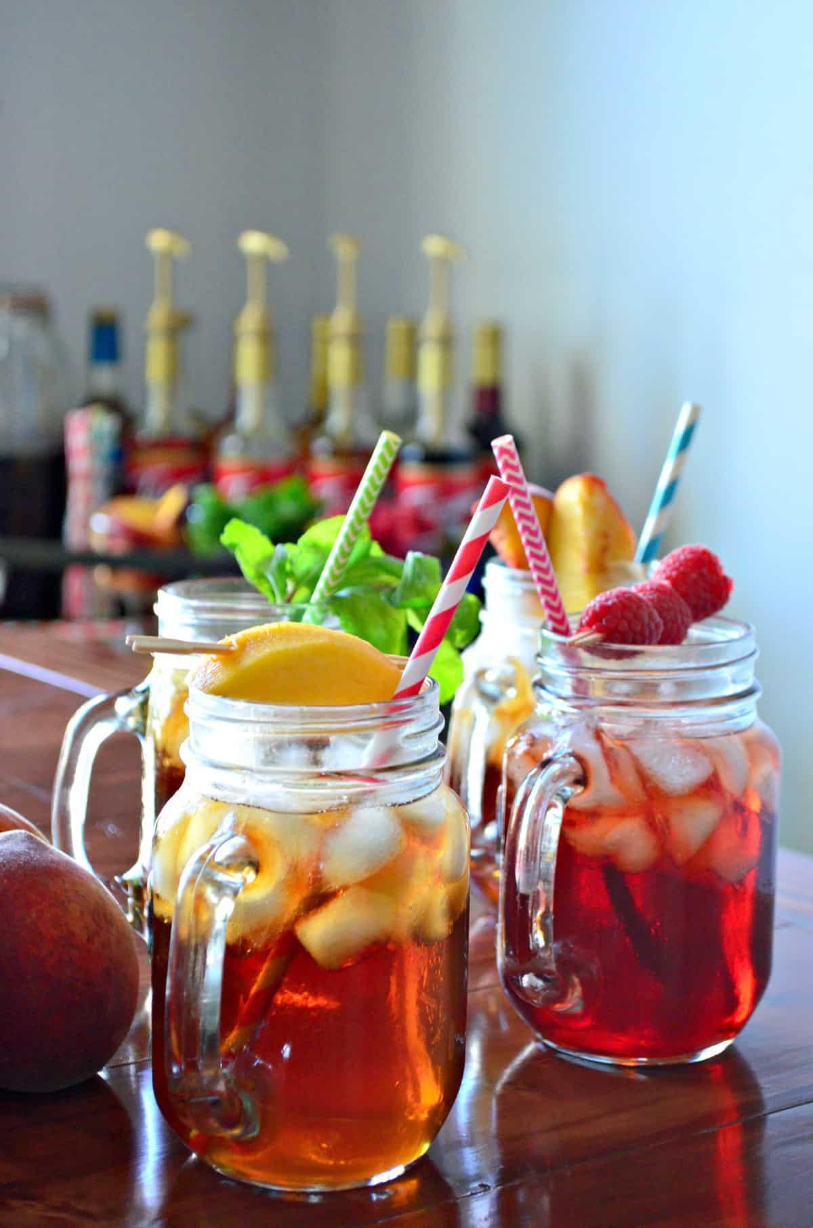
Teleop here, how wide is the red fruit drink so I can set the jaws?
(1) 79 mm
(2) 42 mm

(1) 79 mm

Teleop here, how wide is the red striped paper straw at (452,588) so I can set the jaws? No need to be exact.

6 mm

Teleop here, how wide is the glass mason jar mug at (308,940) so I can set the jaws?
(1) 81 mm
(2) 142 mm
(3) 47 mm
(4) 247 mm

(1) 81 mm

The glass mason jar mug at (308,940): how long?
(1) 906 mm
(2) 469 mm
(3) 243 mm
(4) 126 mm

(4) 126 mm

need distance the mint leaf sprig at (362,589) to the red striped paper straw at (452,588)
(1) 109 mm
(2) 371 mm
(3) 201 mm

(1) 109 mm

